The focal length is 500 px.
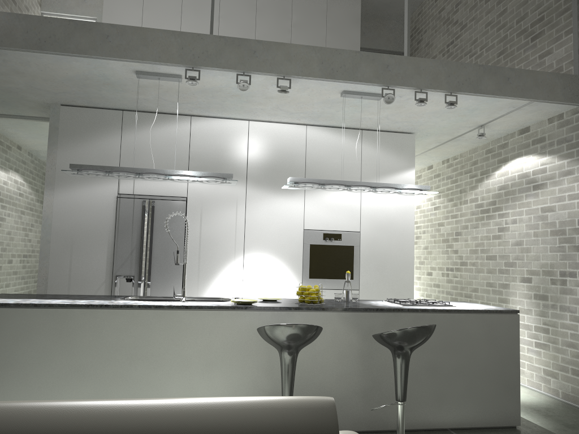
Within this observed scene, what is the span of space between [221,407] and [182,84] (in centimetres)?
345

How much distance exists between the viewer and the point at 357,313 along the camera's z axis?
13.2ft

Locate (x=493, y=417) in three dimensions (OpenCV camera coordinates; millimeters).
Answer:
(1693, 1670, 4166)

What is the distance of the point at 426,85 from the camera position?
15.6 feet

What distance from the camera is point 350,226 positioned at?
6.06 meters

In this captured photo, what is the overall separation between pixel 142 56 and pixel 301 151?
231 centimetres

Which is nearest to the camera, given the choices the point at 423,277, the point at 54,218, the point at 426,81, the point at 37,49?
the point at 37,49

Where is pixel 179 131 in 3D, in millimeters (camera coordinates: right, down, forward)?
(-1267, -987, 5777)

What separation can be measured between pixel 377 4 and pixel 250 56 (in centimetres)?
553

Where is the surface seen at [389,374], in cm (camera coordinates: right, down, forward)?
(80, 127, 404)

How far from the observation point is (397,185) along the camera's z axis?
4874mm

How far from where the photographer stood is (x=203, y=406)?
7.17 ft

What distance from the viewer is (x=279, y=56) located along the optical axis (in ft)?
14.8

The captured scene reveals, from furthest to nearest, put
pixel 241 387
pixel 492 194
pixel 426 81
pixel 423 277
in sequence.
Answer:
pixel 423 277 > pixel 492 194 > pixel 426 81 > pixel 241 387

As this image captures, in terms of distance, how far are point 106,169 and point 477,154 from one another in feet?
16.1

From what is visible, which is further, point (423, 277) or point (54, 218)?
point (423, 277)

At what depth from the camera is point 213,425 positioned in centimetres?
214

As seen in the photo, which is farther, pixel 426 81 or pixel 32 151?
pixel 32 151

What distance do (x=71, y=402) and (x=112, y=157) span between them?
155 inches

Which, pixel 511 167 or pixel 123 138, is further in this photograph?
pixel 511 167

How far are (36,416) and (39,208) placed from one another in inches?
179

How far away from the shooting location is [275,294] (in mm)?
5824

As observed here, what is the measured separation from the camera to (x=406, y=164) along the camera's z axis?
246 inches
